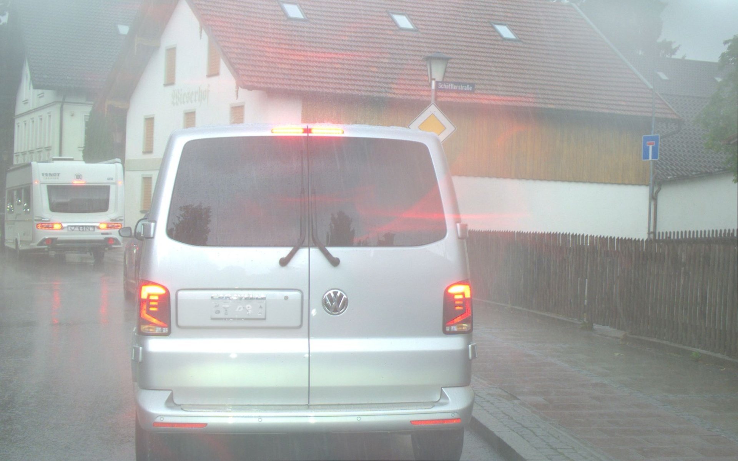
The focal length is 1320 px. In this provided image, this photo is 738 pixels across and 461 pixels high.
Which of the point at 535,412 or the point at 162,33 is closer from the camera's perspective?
the point at 535,412

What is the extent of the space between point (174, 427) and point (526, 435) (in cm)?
176

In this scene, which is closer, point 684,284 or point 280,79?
point 684,284

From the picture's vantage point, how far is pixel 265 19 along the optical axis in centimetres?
4100

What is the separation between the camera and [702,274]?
1243 cm

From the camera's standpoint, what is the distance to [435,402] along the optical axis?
22.0ft

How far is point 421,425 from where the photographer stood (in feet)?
21.8

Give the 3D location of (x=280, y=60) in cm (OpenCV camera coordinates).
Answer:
(-255, -484, 3881)

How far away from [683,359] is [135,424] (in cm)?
733

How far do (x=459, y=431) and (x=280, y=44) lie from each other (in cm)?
3380

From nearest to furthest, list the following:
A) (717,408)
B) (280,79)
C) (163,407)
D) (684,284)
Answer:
(163,407), (717,408), (684,284), (280,79)

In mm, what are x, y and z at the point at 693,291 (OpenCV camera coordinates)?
(3113, 625, 12548)

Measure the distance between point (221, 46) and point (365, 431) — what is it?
36.3 metres

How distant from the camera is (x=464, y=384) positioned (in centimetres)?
671

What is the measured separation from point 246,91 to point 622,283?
1057 inches

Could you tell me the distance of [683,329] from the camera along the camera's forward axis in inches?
507

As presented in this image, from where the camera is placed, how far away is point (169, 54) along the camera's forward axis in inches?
1814

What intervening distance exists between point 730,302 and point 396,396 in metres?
5.89

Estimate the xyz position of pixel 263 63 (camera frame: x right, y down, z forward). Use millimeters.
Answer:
(-3002, -4674, 38299)

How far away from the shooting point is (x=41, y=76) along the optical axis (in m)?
70.8

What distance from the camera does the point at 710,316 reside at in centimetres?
1208

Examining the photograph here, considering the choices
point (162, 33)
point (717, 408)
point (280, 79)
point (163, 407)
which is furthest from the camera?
point (162, 33)
